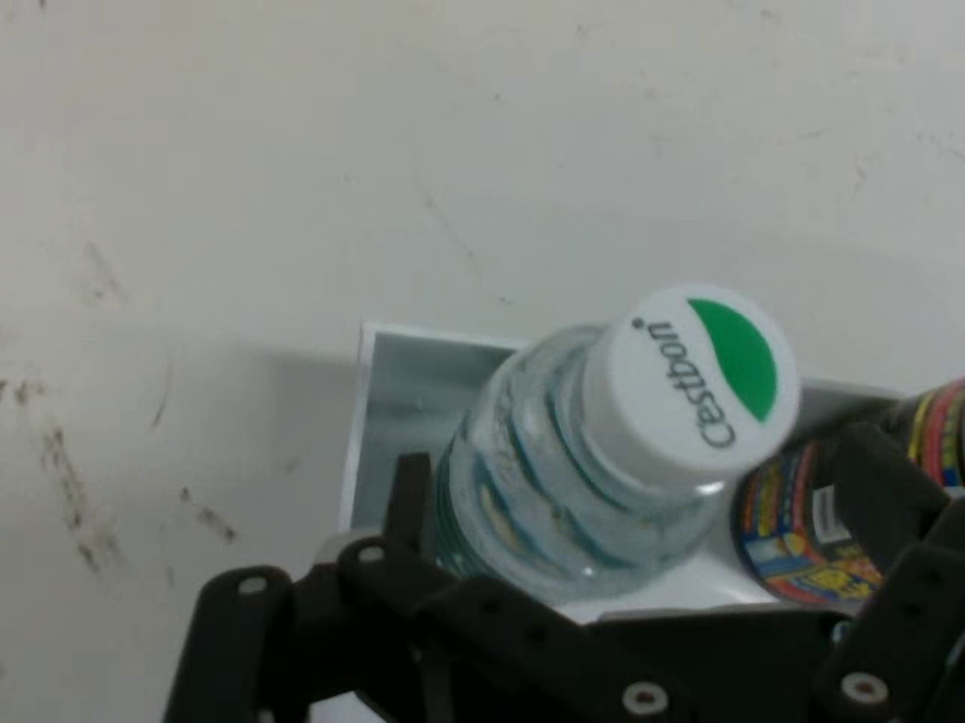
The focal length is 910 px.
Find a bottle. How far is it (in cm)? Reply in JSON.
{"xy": [591, 460], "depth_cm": 15.4}
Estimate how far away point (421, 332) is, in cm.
25.2
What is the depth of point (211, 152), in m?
0.35
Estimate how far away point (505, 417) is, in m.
0.18
